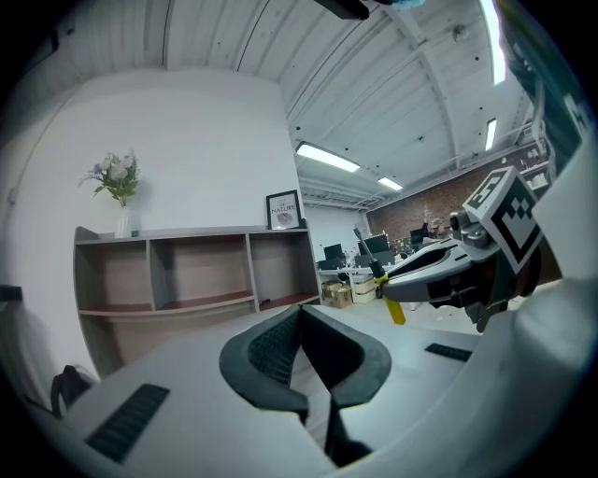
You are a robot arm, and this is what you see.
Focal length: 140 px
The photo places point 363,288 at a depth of 2.8 metres.
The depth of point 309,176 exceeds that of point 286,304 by 2.5 metres.
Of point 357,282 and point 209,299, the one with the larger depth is point 357,282.
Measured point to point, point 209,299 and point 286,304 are 0.3 metres apart.
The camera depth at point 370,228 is 5.5 metres.
